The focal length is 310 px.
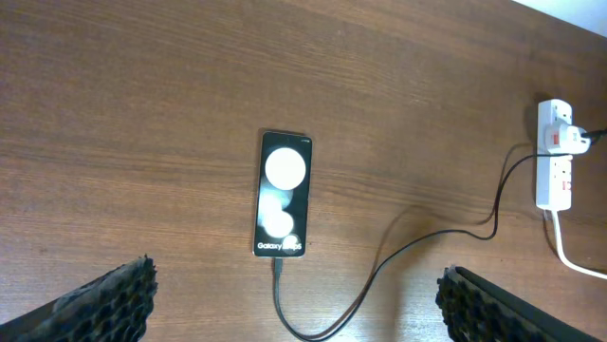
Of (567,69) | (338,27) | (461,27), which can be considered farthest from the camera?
(567,69)

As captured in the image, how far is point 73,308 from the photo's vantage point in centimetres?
6.3

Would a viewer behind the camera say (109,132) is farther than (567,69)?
No

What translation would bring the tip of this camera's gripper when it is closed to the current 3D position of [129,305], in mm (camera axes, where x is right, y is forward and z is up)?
(-45, -14, -2)

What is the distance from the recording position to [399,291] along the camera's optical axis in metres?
0.47

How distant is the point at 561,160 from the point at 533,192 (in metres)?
0.08

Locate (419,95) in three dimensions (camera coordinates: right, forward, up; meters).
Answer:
(0.190, 0.506, 0.125)

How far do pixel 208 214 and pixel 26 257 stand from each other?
19.2 centimetres

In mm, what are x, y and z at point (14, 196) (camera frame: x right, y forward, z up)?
(-311, 328, -27)

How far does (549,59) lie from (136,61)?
748 mm

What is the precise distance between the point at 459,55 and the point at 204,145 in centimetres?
46.2

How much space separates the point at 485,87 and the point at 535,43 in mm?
176

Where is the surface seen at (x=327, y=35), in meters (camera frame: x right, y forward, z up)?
(0.035, 0.461, 0.204)

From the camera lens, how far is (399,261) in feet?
1.54

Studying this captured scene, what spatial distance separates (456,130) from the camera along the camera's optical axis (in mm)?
525

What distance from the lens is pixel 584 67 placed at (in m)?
0.65

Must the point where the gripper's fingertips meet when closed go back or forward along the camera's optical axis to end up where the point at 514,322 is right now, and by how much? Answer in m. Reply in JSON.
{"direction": "back", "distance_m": 0.027}

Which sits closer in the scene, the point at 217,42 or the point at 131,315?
the point at 131,315

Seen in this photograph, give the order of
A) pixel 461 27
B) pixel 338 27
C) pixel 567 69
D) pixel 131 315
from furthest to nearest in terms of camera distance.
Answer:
pixel 567 69 → pixel 461 27 → pixel 338 27 → pixel 131 315

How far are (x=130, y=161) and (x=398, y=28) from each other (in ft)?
1.47

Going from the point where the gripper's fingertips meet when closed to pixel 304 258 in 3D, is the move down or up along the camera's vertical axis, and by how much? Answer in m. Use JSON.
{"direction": "down", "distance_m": 0.086}

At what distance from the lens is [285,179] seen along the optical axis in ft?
1.37

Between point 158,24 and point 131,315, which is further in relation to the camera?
point 158,24

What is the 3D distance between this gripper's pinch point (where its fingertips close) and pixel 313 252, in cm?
34.2

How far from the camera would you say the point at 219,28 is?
1.348 feet

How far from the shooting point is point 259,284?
402 mm

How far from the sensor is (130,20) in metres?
0.38
